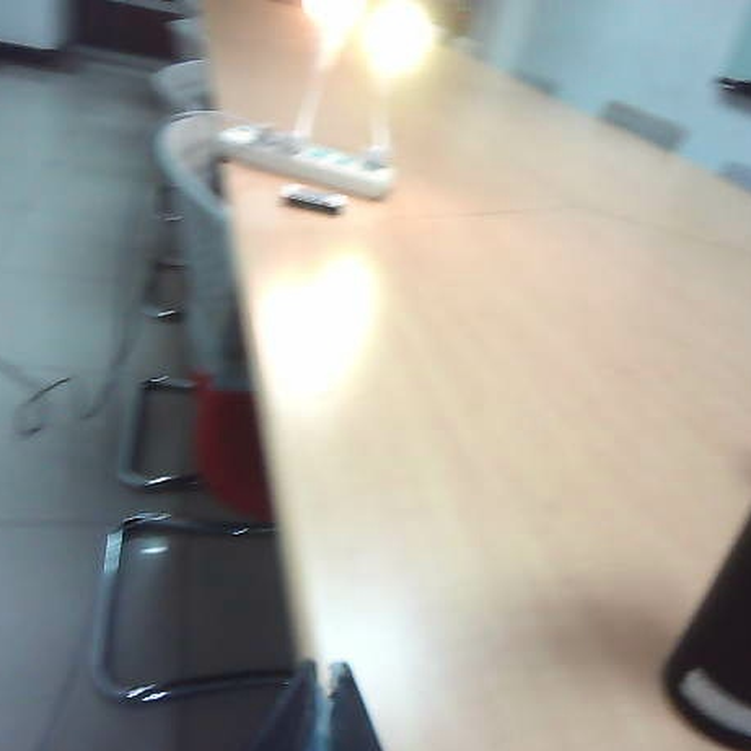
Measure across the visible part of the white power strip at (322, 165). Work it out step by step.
Physical size ≈ 28.7 cm
Opposite edges: (216, 135), (392, 186)
Apparent size = sqrt((392 - 216)^2 + (186 - 135)^2) = 183 px
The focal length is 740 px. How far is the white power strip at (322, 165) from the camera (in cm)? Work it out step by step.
Depth = focal length * physical size / apparent size = 740 * 28.7 / 183 = 116.1 cm
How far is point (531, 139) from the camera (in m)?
2.085
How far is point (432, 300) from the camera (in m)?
0.837
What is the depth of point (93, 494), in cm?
159.7
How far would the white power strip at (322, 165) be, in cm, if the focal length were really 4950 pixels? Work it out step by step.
Depth = focal length * physical size / apparent size = 4950 * 28.7 / 183 = 776.3 cm
